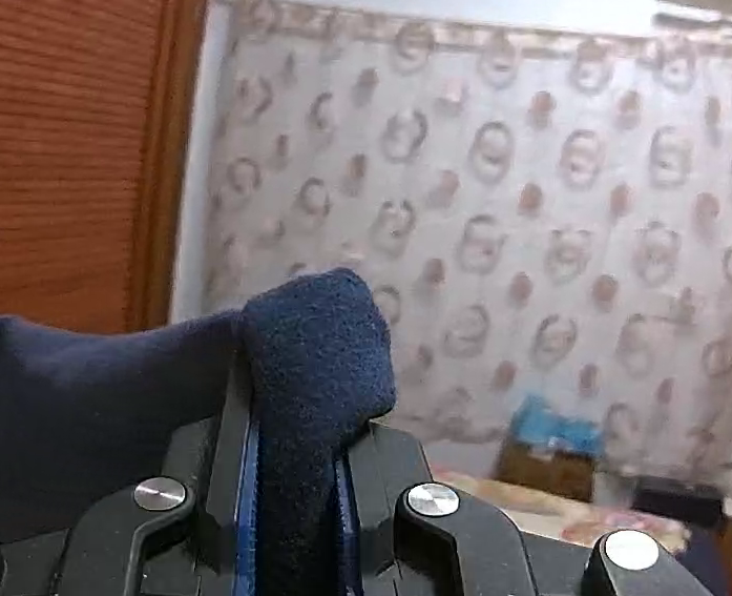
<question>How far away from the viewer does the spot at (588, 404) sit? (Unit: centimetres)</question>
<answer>It's roughly 221.1 cm from the lens.</answer>
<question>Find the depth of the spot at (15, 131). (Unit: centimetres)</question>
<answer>Approximately 109.7 cm.</answer>
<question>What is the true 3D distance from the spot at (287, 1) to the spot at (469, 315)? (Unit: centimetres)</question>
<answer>Close to 139.2 cm.</answer>
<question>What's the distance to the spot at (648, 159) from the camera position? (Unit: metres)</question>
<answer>Approximately 2.033 m.</answer>
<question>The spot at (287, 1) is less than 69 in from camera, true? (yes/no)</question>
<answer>no</answer>
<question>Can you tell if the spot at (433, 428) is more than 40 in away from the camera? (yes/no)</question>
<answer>yes</answer>
